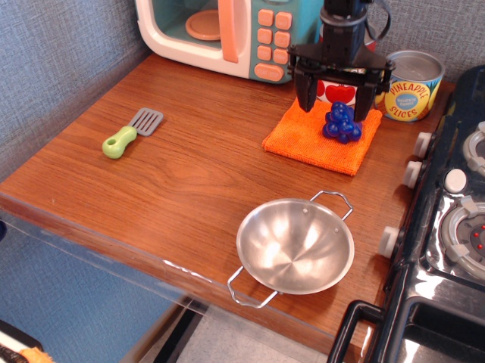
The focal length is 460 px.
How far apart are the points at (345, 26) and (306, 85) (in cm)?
8.1
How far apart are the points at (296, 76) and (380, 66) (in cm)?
8.0
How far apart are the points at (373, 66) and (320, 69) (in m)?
0.053
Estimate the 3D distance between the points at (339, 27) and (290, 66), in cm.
8.0
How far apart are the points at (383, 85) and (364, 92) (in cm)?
1.8
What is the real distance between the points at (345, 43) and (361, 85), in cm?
4.4
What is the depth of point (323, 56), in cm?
42.5
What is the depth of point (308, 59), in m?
0.451
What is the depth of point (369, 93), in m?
0.430
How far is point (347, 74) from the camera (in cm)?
44.1
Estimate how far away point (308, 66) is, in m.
0.454
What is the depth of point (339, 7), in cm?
38.4
